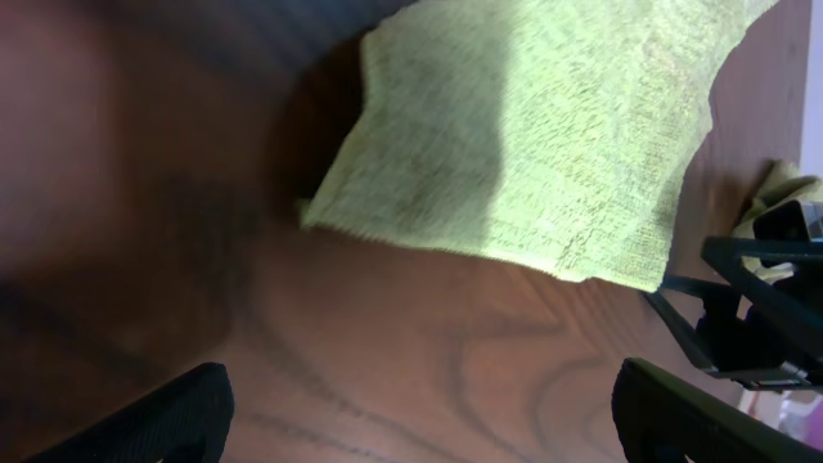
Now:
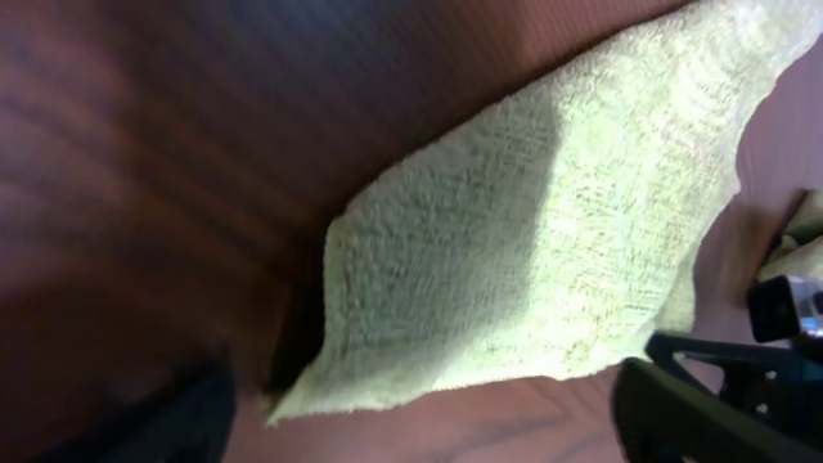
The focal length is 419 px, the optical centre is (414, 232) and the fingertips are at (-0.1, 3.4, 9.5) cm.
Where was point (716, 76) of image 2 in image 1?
[694, 5]
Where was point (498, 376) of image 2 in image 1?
[500, 256]
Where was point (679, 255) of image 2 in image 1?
[662, 172]
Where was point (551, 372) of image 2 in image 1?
[548, 268]
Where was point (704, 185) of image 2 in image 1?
[680, 111]
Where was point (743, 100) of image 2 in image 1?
[721, 33]
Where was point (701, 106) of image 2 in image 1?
[680, 31]
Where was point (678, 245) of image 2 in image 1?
[659, 162]
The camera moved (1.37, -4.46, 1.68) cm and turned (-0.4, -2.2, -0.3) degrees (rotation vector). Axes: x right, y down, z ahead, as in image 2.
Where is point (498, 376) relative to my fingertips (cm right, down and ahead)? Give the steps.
In image 1: (500, 256)
Lens distortion: small
Without the rotation = (500, 256) rotated by (0.4, 2.2, 0.3) degrees = (517, 254)
Shift in y = 254 - 376 = -122 px
Pixels from centre = 254 - 232 = 22 px
Depth = (focal length * move down - pixels from centre * move ahead) / shift = (419 * (-4.46) - 22 * 1.68) / (-122) = (-1868.74 - 36.96) / (-122) = -1905.7 / (-122) = 15.6 cm
Right of the camera = (x - centre x) * depth / focal length = (498 - 414) * 15.6 / 419 = 3.1 cm
Down from the camera = (y - centre y) * depth / focal length = (376 - 232) * 15.6 / 419 = 5.4 cm
Offset = (right, down, depth) - fingertips = (3.1, 5.4, 15.6) - (-0.1, 3.4, 9.5) = (3.2, 2.0, 6.1) cm
Between the fingers? no
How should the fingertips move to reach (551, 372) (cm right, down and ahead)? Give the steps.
In image 1: (548, 268)
Lens distortion: small
Without the rotation = (548, 268) rotated by (0.4, 2.2, 0.3) degrees = (566, 266)
Shift in y = 266 - 372 = -106 px
Pixels from centre = 266 - 232 = 34 px
Depth = (focal length * move down - pixels from centre * move ahead) / shift = (419 * (-4.46) - 34 * 1.68) / (-106) = (-1868.74 - 57.12) / (-106) = -1925.86 / (-106) = 18.2 cm
Right of the camera = (x - centre x) * depth / focal length = (551 - 414) * 18.2 / 419 = 6.0 cm
Down from the camera = (y - centre y) * depth / focal length = (372 - 232) * 18.2 / 419 = 6.1 cm
Offset = (right, down, depth) - fingertips = (6.0, 6.1, 18.2) - (-0.1, 3.4, 9.5) = (6.1, 2.7, 8.7) cm
Between the fingers? no
